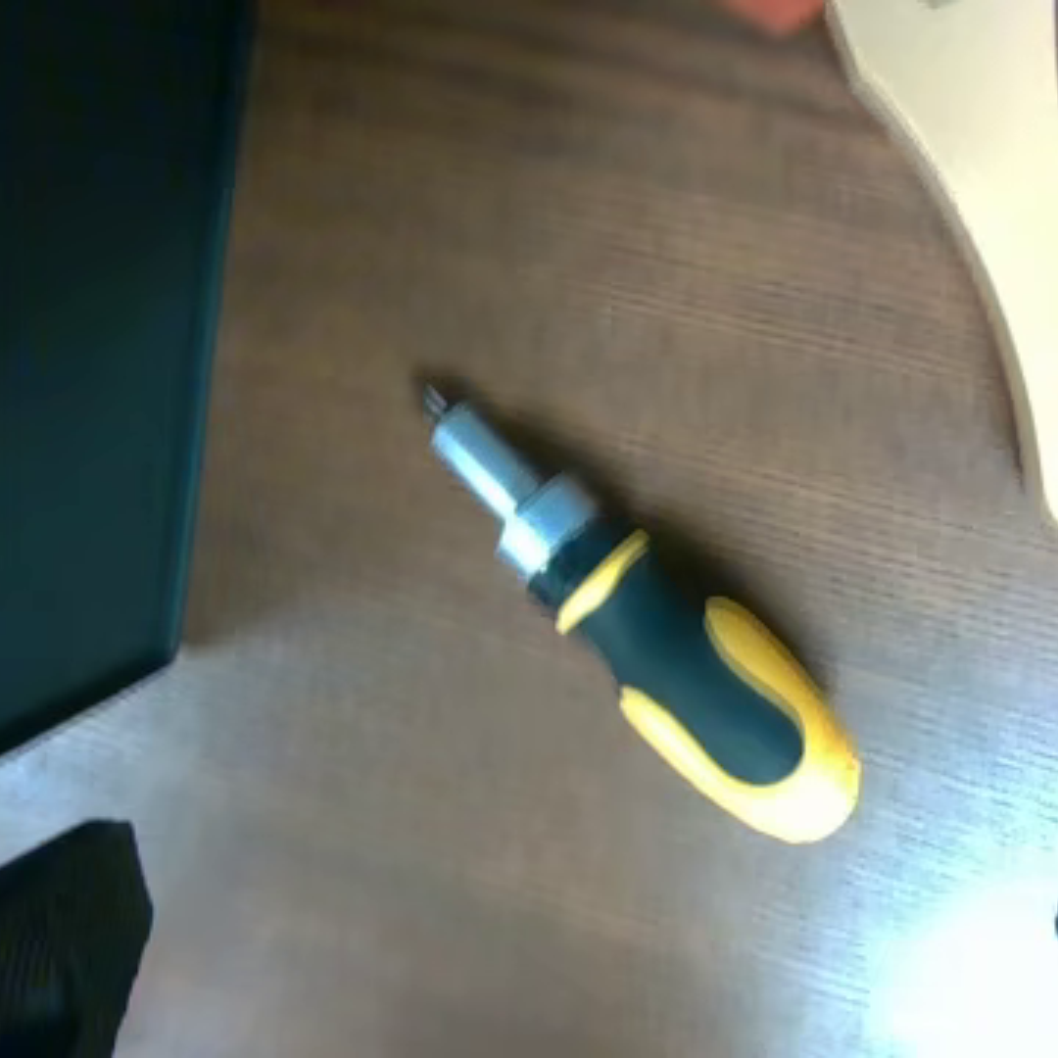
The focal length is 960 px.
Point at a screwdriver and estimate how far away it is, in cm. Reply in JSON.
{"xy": [718, 695], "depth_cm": 17.7}
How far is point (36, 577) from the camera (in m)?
0.18
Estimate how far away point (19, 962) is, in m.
0.07
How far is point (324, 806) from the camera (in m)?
0.23
